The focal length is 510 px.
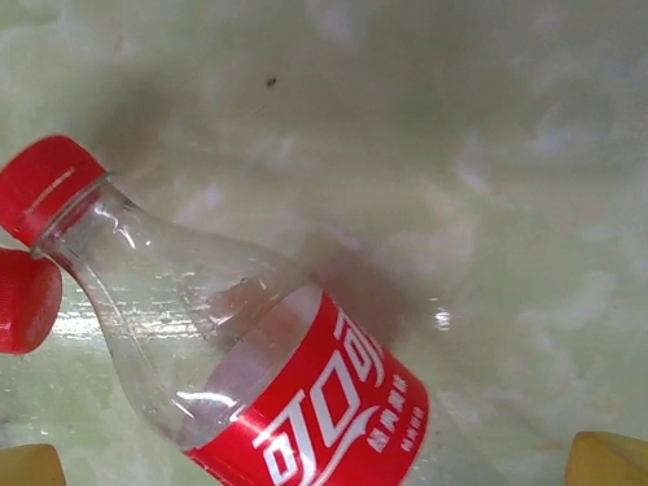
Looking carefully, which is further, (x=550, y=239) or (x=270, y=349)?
(x=550, y=239)

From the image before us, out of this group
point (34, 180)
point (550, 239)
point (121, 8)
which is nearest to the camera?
point (34, 180)

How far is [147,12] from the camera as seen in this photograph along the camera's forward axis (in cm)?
15.1

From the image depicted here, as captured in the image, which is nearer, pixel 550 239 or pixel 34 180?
pixel 34 180

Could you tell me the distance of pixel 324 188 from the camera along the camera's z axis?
0.17m

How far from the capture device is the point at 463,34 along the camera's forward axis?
154 mm

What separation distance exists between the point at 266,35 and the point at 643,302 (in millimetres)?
155

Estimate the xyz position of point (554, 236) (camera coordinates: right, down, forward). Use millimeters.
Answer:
(77, -2, 171)

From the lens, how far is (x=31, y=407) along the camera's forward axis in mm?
187

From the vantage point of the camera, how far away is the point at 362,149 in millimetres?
162

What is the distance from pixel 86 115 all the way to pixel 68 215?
4.6cm

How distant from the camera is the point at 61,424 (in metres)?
0.19

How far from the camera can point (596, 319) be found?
0.18m

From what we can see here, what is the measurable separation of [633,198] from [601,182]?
1.2cm

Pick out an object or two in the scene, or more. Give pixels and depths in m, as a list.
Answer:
- red-labelled bottle [312,429]: 0.123 m

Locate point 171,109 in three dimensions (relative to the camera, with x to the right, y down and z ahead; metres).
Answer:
(-0.048, -0.042, 0.158)

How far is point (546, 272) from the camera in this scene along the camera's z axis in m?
0.17

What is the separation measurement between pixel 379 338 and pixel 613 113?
0.10 meters
